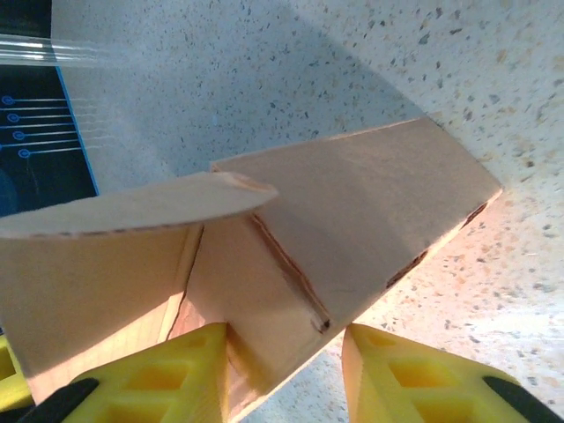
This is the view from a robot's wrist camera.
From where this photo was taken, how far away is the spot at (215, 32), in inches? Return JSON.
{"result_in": 9.4}
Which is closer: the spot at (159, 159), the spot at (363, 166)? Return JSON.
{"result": "spot at (363, 166)"}
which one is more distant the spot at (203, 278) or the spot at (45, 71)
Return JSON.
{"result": "spot at (45, 71)"}
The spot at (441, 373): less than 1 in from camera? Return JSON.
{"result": false}
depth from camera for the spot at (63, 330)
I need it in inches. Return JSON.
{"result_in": 3.3}
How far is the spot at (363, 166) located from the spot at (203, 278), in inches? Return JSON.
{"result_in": 2.3}
